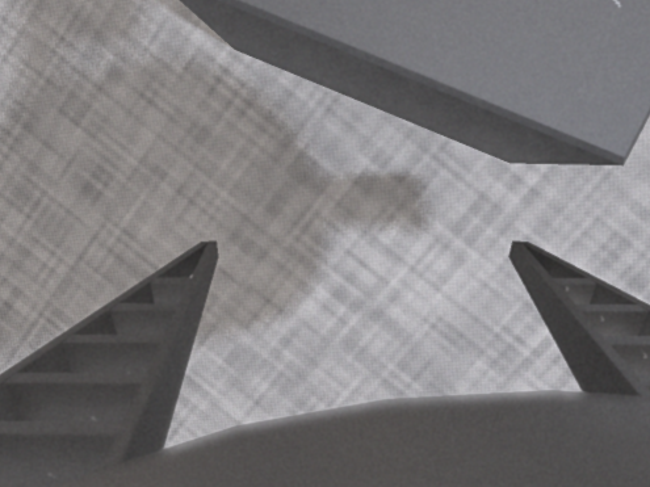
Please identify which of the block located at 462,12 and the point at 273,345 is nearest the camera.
The block located at 462,12.

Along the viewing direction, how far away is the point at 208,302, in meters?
Approx. 0.163 m.

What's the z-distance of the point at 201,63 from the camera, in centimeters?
Approx. 15.0 cm.

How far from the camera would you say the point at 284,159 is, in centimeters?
Approx. 15.3 cm.

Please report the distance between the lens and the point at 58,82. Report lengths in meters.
Approx. 0.154 m.

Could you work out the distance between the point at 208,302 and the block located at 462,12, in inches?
Approx. 4.7 in.

